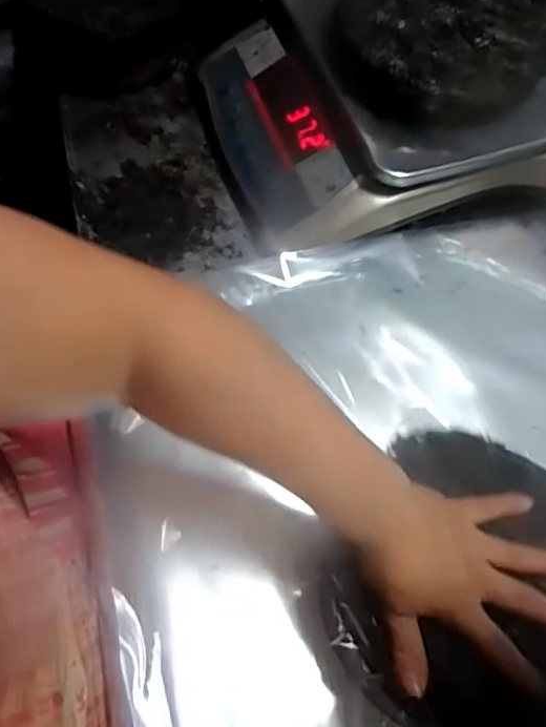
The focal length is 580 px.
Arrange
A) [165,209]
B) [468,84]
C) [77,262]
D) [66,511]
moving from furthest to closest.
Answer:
[165,209] → [468,84] → [66,511] → [77,262]

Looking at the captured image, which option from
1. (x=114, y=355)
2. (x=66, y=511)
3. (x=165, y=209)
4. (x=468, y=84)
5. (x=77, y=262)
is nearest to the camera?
(x=77, y=262)

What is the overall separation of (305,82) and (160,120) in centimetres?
17.9

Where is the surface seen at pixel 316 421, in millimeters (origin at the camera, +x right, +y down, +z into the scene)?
(23, 31, 328)

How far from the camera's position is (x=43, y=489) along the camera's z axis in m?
0.448

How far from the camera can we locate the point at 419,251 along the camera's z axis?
0.583 metres

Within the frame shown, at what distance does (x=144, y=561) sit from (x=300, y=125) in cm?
44.0

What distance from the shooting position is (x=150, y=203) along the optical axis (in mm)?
580

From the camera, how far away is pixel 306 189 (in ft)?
1.851

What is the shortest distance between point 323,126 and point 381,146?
0.205 feet

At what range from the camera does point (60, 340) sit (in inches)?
9.76

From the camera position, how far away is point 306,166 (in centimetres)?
57.4

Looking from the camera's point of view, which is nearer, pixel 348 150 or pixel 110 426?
pixel 110 426

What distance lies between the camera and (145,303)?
26.7cm

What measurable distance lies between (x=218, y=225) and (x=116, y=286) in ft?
1.164

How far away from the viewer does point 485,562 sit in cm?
41.4

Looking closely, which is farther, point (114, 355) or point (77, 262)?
point (114, 355)

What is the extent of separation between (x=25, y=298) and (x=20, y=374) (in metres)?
0.035

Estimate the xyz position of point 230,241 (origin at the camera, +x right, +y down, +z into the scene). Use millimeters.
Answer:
(-44, -125, 581)

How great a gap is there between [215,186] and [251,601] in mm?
423

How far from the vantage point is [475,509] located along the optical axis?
1.408 feet

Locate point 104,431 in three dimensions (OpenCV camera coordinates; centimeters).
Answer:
(-14.1, 5.6, 47.7)

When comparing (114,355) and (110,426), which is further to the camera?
(110,426)
